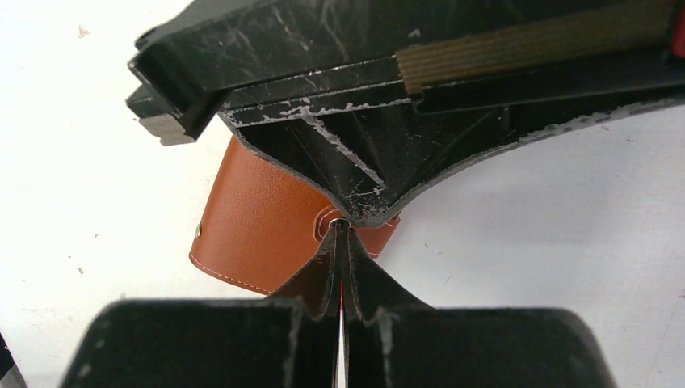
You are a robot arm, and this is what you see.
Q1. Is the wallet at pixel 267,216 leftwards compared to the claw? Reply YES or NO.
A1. YES

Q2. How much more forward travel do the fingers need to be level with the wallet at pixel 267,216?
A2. Close to 0.6 cm.

